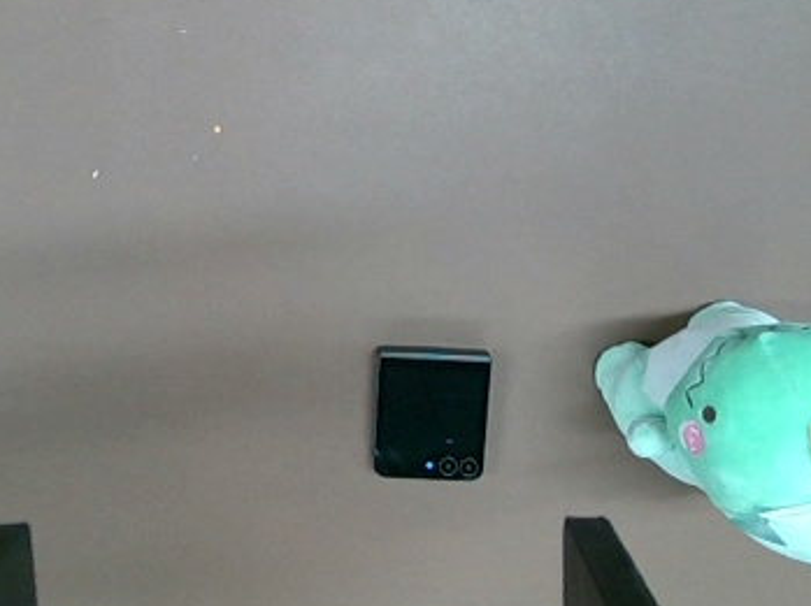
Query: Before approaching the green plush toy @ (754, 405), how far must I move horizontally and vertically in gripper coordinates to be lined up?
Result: Right by 0.193 m and down by 0.057 m
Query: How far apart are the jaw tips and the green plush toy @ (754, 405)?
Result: About 0.312 m
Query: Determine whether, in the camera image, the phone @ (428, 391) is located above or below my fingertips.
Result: Above
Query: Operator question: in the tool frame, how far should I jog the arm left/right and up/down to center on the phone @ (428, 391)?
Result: Right by 0.058 m and down by 0.101 m
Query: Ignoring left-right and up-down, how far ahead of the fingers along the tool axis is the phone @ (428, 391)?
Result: About 0.395 m
